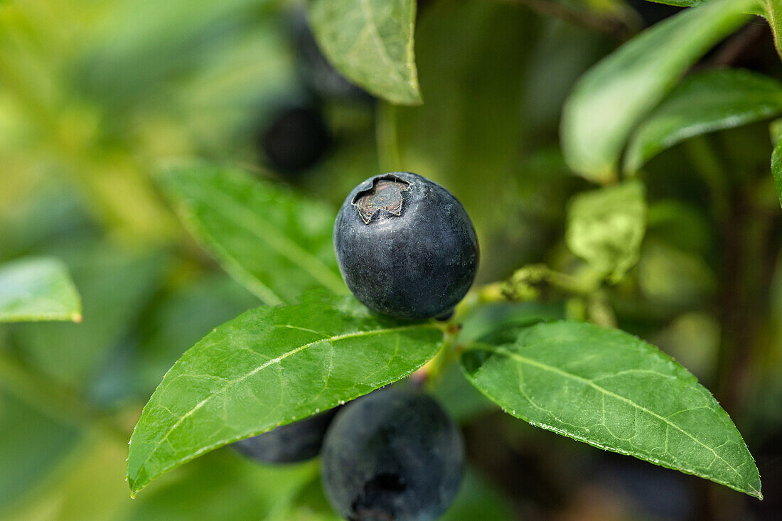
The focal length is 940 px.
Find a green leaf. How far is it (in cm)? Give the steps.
Location: (271, 376)
Edge pixels: (132, 437), (437, 325)
Span in the image = sqrt((437 - 132)^2 + (437 - 325)^2) = 325 px
True span: about 2.7 cm
Distance from the camera = focal length * true span / span in the image = 940 * 2.7 / 325 = 7.8 cm
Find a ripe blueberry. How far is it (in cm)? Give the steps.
Location: (406, 246)
Edge pixels: (359, 185), (453, 306)
Span in the image = sqrt((453 - 359)^2 + (306 - 185)^2) = 153 px
True span: about 1.3 cm
Distance from the camera = focal length * true span / span in the image = 940 * 1.3 / 153 = 8.0 cm
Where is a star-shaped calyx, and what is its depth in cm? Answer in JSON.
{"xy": [381, 197], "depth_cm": 8.1}
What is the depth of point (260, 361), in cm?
7.8
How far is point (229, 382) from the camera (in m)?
0.076
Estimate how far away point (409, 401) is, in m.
0.098
